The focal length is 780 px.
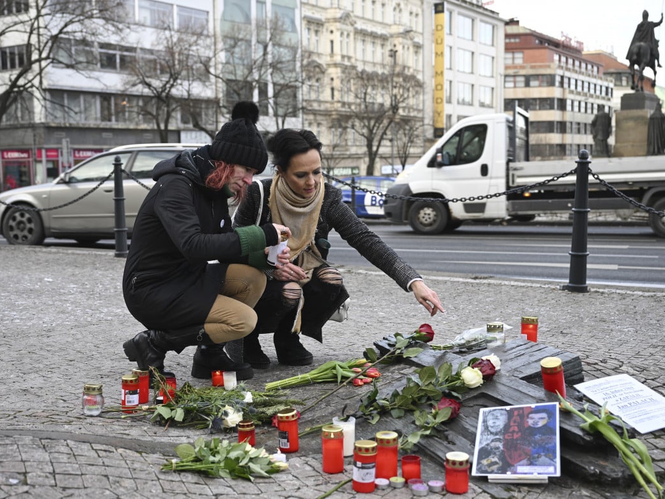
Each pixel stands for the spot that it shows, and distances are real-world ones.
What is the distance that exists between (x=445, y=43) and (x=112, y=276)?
73.7m

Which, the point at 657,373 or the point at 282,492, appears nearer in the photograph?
the point at 282,492

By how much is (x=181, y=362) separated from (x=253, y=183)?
4.44 feet

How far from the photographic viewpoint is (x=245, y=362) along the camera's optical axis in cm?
481

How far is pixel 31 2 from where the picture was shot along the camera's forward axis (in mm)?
43015

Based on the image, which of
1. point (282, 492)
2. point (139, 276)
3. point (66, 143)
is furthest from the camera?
point (66, 143)

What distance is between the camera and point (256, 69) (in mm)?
44279

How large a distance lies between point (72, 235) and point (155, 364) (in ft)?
35.0

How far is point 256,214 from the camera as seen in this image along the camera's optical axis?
469 cm

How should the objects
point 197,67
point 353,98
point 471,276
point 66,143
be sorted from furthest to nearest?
point 353,98
point 197,67
point 66,143
point 471,276

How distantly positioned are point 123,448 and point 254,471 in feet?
1.82

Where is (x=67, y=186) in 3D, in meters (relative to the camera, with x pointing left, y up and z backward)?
(4.70, 1.12, -13.91)

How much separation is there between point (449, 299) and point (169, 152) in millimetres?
7512

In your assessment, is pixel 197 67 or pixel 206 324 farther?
pixel 197 67

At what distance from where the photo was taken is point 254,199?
4675mm

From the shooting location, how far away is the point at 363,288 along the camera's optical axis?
28.0ft

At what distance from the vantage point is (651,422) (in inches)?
145

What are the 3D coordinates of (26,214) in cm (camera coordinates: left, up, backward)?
(555, 63, -1423)

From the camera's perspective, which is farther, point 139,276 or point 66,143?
point 66,143

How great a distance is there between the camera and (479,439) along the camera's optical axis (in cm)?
329

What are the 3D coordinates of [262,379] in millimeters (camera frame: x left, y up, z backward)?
(414, -765, -4628)

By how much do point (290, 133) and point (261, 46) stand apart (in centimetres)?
4948

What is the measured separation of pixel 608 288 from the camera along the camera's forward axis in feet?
26.9
